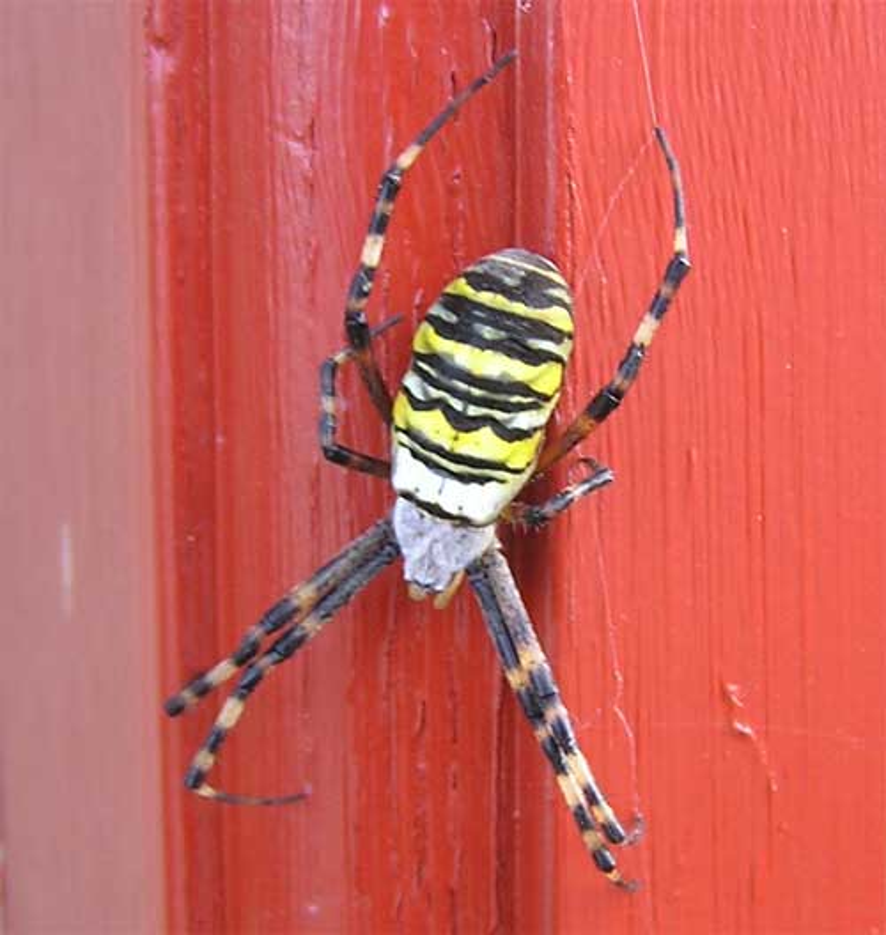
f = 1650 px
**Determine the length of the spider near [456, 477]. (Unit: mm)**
Around 34 mm long.

